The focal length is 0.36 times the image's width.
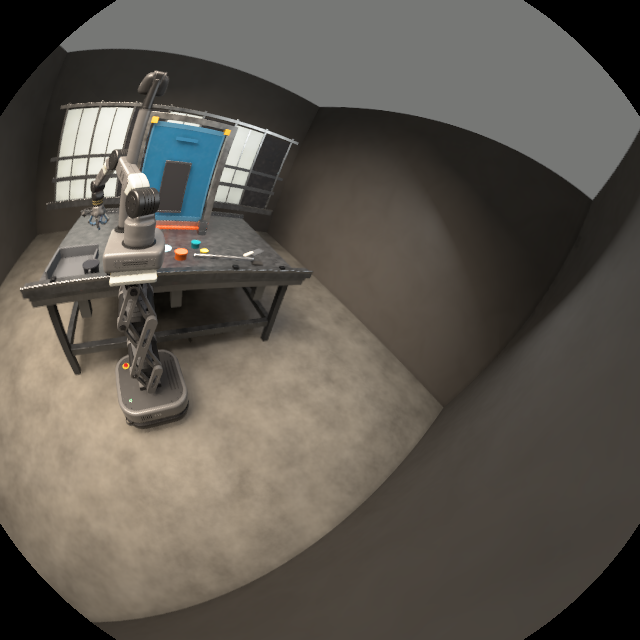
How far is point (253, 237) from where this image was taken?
2.085m

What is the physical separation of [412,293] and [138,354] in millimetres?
2677

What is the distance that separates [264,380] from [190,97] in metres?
4.165

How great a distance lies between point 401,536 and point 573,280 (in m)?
1.730

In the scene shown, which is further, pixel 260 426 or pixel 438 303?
pixel 438 303

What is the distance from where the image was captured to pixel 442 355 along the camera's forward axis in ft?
7.808

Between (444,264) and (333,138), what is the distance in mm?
2855

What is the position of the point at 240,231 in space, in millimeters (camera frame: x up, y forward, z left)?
(892, 2091, 801)

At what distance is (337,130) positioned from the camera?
2953 mm

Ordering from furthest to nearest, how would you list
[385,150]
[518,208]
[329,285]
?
[329,285] > [385,150] > [518,208]

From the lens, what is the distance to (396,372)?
2588mm

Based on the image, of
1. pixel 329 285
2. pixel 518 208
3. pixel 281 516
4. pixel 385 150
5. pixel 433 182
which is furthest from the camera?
pixel 329 285

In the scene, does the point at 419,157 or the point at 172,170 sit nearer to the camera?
the point at 172,170

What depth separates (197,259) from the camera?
1.382 meters

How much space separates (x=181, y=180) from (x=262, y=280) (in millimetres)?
1101

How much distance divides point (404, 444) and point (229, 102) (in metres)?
5.181

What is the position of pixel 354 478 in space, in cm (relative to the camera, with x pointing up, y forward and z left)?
(-114.3, 136.2, -24.9)

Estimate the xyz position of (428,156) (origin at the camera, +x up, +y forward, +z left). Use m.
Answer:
(2.008, 2.081, -1.333)

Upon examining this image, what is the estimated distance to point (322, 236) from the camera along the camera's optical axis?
353.0 centimetres

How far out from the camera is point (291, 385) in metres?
1.851

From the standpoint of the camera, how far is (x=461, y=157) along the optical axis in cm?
179.8

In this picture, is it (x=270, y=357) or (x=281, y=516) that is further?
(x=270, y=357)

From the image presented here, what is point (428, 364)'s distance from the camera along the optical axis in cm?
251.9
